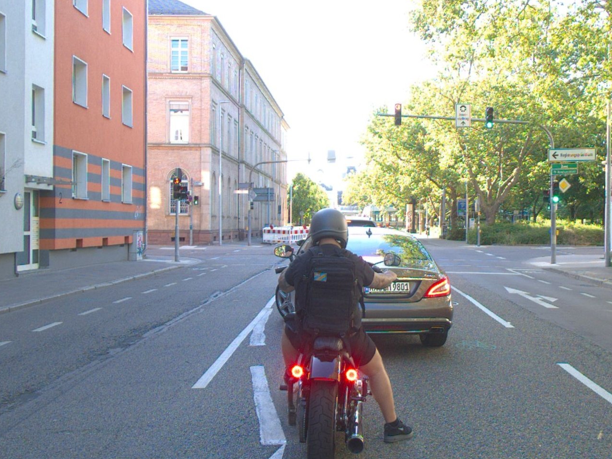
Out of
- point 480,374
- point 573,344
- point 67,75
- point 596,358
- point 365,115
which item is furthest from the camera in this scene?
point 365,115

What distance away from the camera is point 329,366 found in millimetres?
4596

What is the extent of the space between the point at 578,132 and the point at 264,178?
3412cm

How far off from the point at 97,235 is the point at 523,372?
2021cm

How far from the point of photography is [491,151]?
167 ft

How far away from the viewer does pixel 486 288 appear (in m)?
18.4

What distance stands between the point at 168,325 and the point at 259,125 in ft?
197

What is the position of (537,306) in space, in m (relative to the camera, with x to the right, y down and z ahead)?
(4.32, 1.38, 14.16)

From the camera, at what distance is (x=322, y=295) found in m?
4.88

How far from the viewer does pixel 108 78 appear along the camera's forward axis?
88.9 ft

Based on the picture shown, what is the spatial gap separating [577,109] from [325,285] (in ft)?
159

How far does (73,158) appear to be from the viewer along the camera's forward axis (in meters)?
23.8

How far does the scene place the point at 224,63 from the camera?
178 ft

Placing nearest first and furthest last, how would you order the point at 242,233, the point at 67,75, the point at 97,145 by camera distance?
the point at 67,75
the point at 97,145
the point at 242,233

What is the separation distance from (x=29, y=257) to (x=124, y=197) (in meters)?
8.48

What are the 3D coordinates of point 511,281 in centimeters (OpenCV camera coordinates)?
(559, 135, 2066)

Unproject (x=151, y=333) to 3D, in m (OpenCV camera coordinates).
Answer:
(-2.20, 1.43, 11.34)

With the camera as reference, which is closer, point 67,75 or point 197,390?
point 197,390

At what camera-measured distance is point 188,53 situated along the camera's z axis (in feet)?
160

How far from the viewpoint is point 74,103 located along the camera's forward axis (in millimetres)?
23798

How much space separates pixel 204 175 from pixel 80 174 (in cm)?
2369

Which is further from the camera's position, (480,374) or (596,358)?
(596,358)

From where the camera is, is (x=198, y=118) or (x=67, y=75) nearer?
(x=67, y=75)
